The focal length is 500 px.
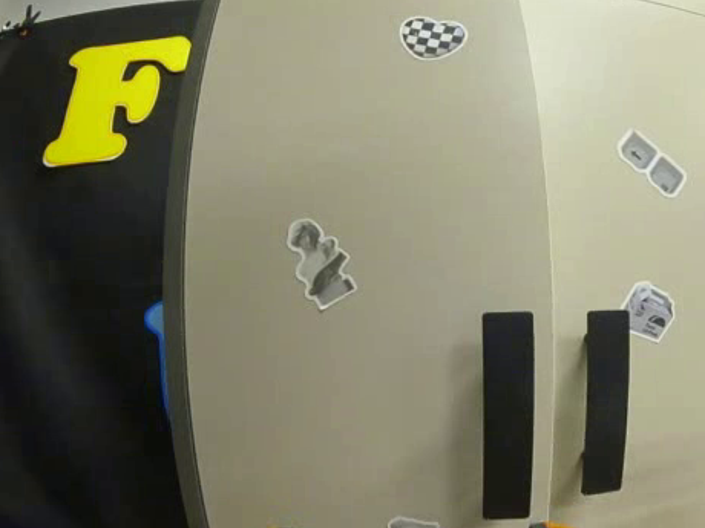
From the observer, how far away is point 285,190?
0.314 meters

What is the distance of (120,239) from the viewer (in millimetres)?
796

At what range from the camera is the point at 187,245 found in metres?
0.321

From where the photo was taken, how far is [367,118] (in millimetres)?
312

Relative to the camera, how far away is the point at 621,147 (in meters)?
0.323

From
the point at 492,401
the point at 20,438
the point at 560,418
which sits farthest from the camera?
the point at 20,438

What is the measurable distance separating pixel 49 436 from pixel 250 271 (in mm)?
725

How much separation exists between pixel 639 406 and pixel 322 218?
0.268 m

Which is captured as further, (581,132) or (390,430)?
(581,132)

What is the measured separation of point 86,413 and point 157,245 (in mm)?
362

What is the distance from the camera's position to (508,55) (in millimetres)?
301

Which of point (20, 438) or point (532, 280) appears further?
point (20, 438)

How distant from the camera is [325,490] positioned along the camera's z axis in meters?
0.282

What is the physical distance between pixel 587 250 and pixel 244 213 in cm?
23.5

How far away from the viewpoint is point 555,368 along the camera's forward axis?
299 millimetres

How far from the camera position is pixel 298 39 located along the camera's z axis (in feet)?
1.097

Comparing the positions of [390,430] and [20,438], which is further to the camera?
[20,438]

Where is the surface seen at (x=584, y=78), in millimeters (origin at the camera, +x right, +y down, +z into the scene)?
(177, -172, 332)

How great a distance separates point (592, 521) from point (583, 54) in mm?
416

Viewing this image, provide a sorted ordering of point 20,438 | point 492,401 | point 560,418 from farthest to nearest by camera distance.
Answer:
point 20,438 → point 560,418 → point 492,401

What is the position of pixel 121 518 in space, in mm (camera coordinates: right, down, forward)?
(-449, 517, 726)

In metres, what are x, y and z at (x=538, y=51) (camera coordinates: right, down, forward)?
(0.141, -0.197, 0.337)

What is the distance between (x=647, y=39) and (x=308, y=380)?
42.2 centimetres
